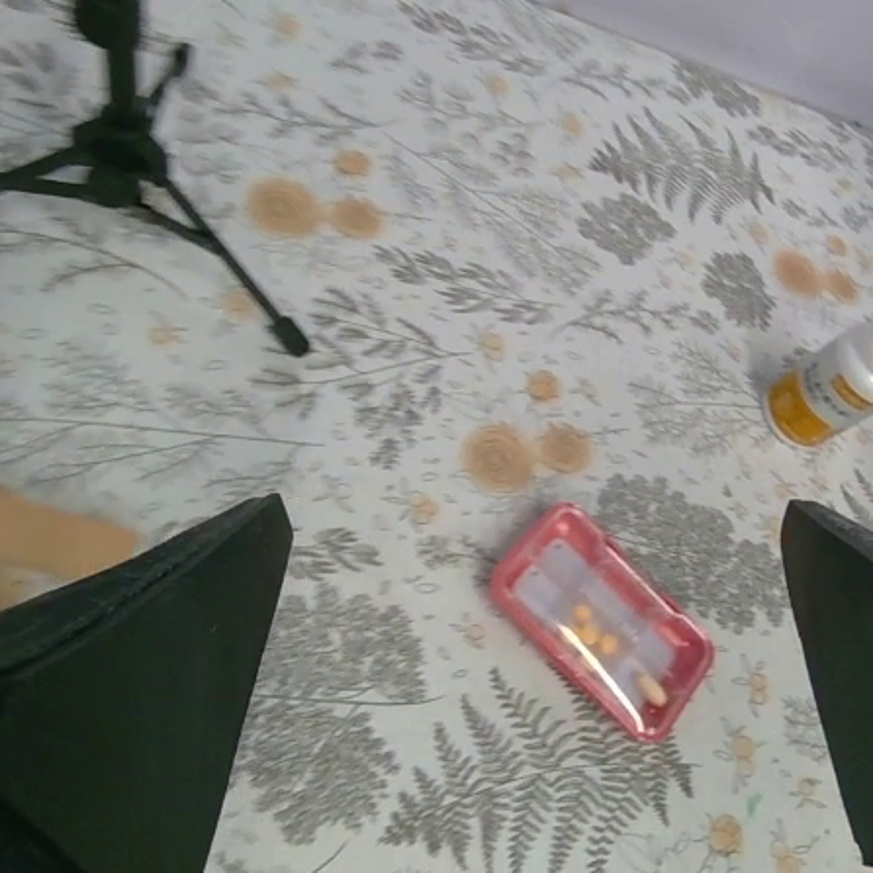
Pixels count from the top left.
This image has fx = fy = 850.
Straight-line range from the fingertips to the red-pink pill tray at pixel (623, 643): 0.29 metres.
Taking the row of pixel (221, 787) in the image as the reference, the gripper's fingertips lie above it.
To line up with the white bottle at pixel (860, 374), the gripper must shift right.
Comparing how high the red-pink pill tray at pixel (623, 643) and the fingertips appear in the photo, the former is lower.
